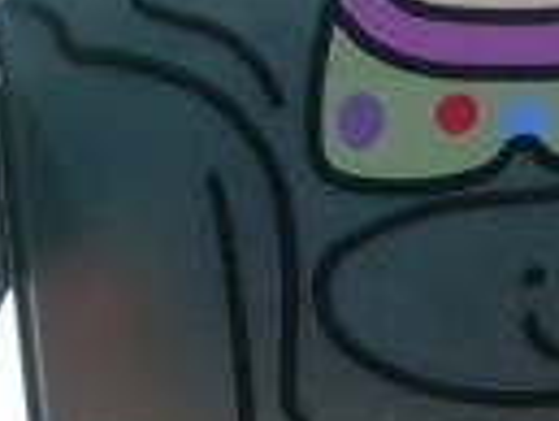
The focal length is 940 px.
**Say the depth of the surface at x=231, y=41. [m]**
0.074

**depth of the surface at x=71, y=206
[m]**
0.079

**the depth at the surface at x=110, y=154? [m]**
0.077

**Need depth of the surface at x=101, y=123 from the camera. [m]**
0.077

